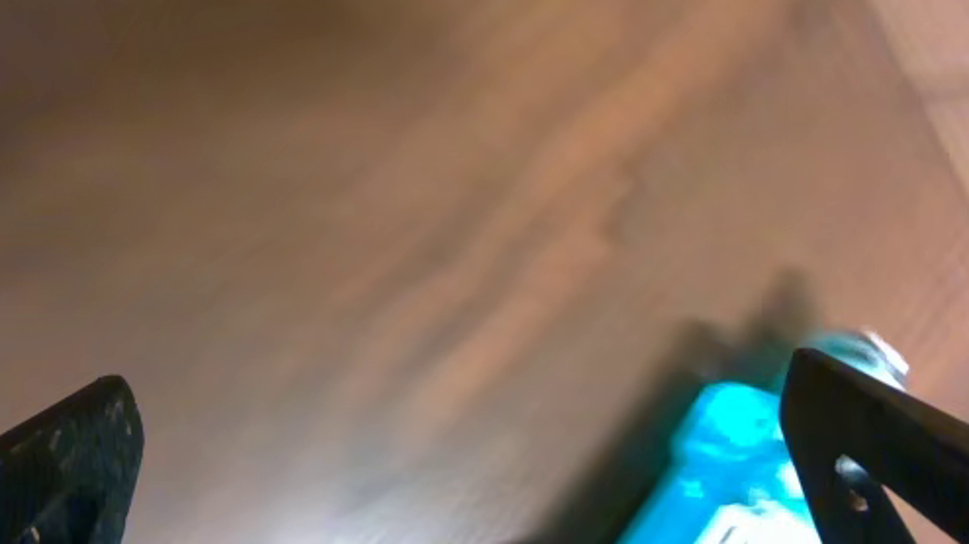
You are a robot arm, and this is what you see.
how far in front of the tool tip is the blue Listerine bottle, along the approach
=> 69 mm
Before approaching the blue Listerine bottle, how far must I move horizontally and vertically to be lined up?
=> 90 mm right and 102 mm down
